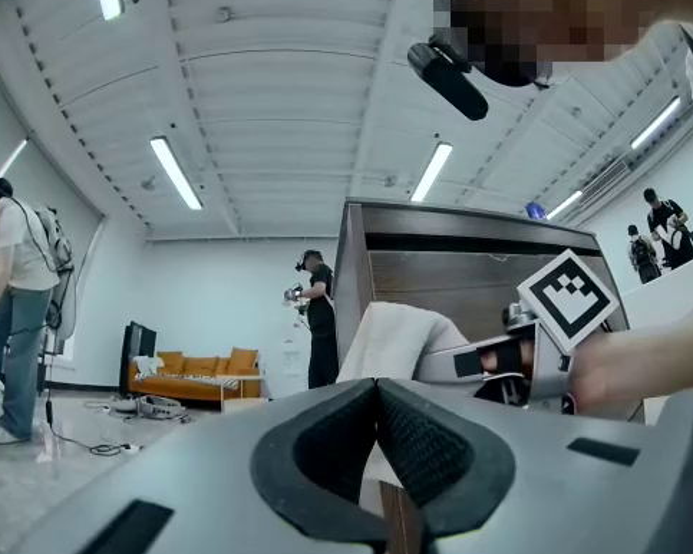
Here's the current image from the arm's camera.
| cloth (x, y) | column 395, row 340 |
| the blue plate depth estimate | no blue plate in view |
